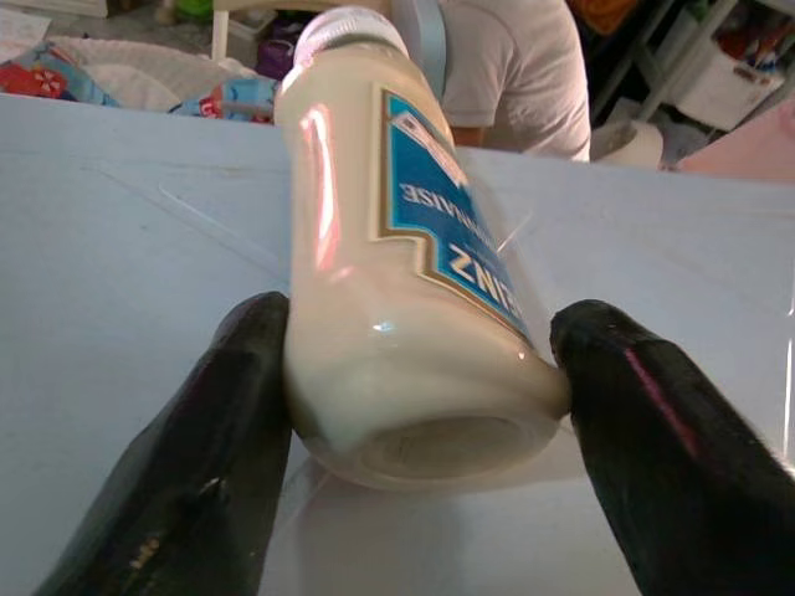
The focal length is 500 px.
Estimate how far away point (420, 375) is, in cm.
7.2
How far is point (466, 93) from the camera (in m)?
0.644
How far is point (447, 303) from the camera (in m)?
0.076
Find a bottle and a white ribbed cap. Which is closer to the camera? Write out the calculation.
Bottle: at (420, 385), depth ≈ 7.2 cm
White ribbed cap: at (343, 21), depth ≈ 14.4 cm
Depths: 7.2 < 14.4
Closer: bottle
